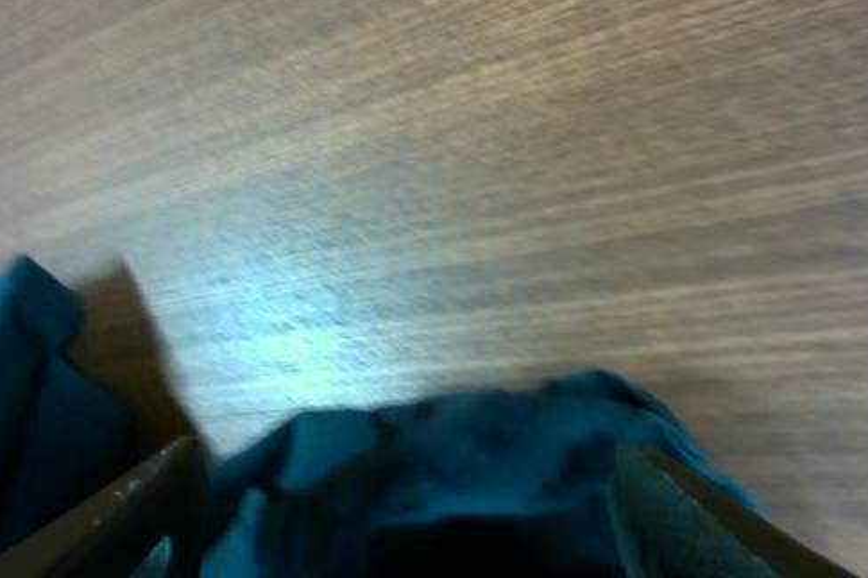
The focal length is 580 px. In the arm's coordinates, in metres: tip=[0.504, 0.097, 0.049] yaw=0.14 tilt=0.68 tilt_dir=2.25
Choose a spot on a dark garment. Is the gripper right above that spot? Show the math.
Dark garment: at (473, 482)
Where the gripper would land: (501, 426)
Error right in the picture ≈ -0.006 m
Error up in the picture ≈ -0.013 m
Picture right, in the arm's axes = (cos(yaw), sin(yaw)) = (cos(0.14), sin(0.14)) = (0.990, 0.140)
Picture up, in the arm's axes = (-sin(yaw), cos(yaw)) = (-0.140, 0.990)
Move = error right × picture right + error up × picture up = -0.006 × (0.990, 0.140) + (-0.013) × (-0.140, 0.990) = (-0.004, -0.014) m
New position = tip + move = (0.504, 0.097) + (-0.004, -0.014) = (0.500, 0.083) m
Length of the move = √((-0.004)² + (-0.014)²) = 0.015 m
Lined up (within 0.02 m)? 0.015 < 0.02, so yes
